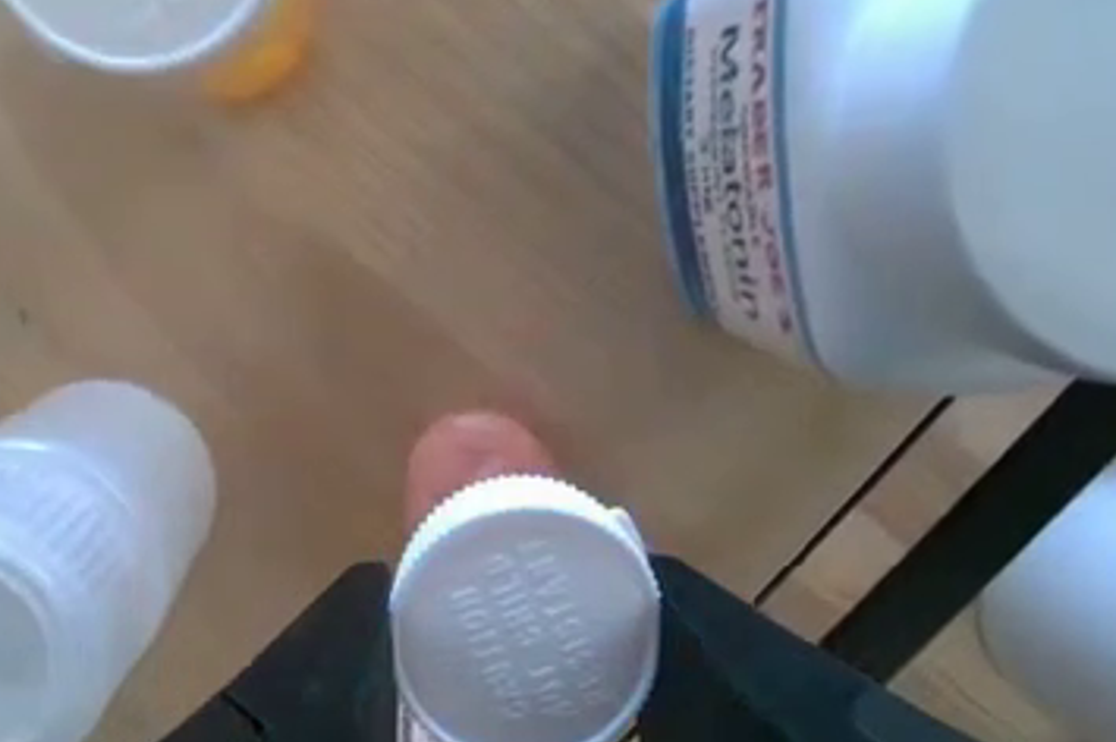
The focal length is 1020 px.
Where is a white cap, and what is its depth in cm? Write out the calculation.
Location: (523, 598)
Edge pixels: (394, 622), (658, 622)
Size in pixels = 658 − 394 = 264 px
Actual size ≈ 2.4 cm
Depth = focal length × actual size / size in pixels = 1020 × 2.4 / 264 = 9.3 cm
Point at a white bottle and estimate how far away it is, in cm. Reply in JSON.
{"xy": [1035, 95], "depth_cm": 7.2}
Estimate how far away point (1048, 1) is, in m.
0.070
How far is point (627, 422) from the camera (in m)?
0.158
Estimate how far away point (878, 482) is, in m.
0.161
